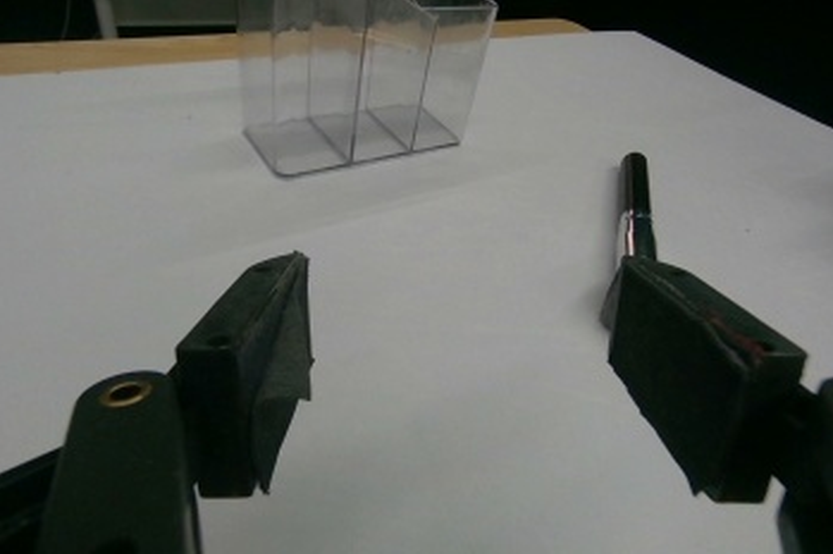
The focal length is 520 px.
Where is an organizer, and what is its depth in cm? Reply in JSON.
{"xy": [363, 48], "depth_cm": 24.4}
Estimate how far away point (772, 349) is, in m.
0.068
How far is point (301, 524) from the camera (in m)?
0.150
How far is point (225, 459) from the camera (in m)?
0.072
